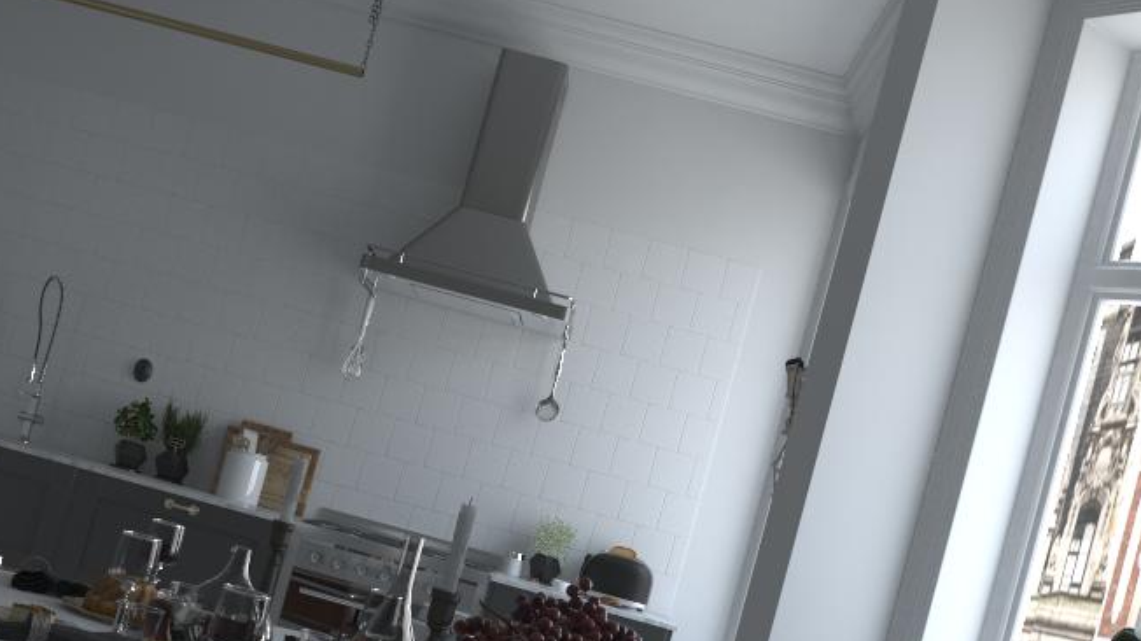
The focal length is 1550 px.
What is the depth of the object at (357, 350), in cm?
640.1
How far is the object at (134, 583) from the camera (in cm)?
292.6
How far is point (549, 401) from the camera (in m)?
6.370
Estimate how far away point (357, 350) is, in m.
6.423
